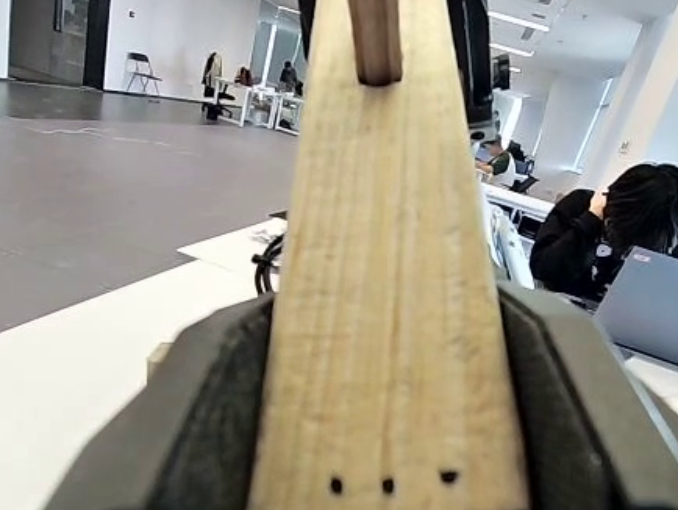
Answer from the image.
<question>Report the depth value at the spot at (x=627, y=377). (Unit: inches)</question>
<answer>2.3 in</answer>
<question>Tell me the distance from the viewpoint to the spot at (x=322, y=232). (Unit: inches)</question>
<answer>3.5 in</answer>
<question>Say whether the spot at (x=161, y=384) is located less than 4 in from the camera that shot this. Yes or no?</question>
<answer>Yes</answer>
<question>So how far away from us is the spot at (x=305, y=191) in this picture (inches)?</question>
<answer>3.7 in</answer>
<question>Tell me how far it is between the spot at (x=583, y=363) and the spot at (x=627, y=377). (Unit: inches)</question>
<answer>0.2 in</answer>
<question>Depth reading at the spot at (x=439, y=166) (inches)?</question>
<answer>3.7 in</answer>
